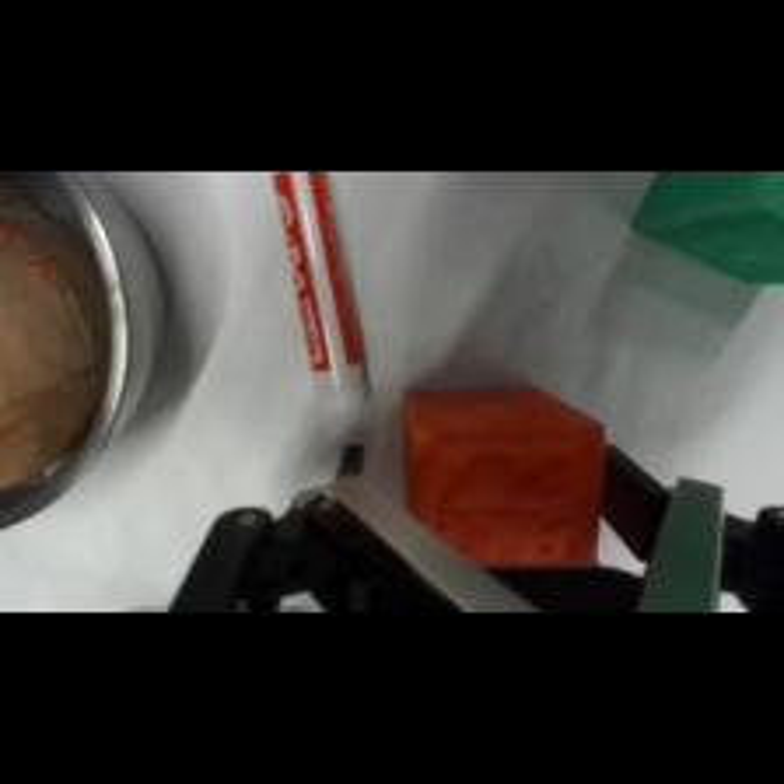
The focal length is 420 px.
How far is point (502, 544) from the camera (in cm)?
12.8
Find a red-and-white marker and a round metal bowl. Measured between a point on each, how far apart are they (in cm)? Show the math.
Red-and-white marker: pixel (334, 341), depth ~ 14.7 cm
Round metal bowl: pixel (134, 299), depth ~ 12.1 cm
Gap across the image ~ 5.4 cm
Depth gap = 14.7 - 12.1 = 2.6 cm
Straight-line distance = sqrt(gap across the image**2 + depth gap**2) = sqrt(5.4**2 + 2.6**2) = 6.0 cm
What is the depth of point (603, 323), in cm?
16.5
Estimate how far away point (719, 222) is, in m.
0.126
